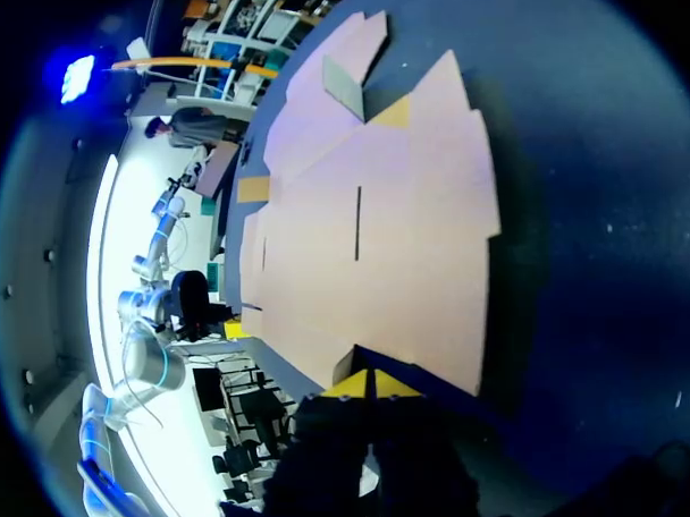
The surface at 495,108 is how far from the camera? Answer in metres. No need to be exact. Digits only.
0.07

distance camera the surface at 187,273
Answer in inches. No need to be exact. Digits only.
13

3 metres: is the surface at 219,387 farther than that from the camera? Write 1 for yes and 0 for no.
0

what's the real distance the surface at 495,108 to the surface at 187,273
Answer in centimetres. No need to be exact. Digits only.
41

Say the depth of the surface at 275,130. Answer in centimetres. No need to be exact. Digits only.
33

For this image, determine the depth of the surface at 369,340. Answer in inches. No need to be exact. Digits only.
5

